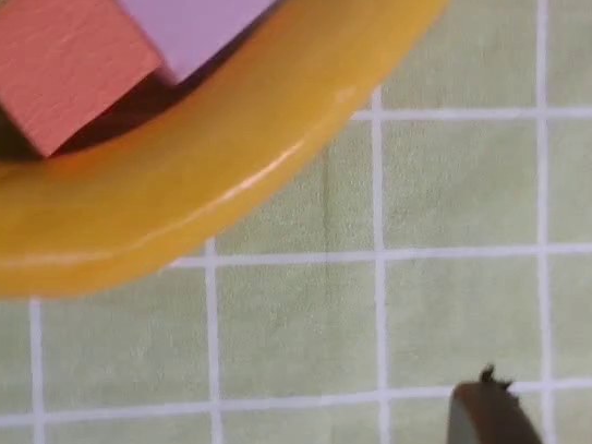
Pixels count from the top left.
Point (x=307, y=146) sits 253 mm from the camera.
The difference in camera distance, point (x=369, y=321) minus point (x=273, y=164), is 43 mm.
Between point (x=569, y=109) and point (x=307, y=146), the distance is 96 mm.
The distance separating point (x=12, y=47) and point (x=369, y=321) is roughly 129 mm.
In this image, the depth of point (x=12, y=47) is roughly 229 mm.
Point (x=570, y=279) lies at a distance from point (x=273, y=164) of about 110 mm.
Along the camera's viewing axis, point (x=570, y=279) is 308 mm out.
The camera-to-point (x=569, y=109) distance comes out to 308 mm.
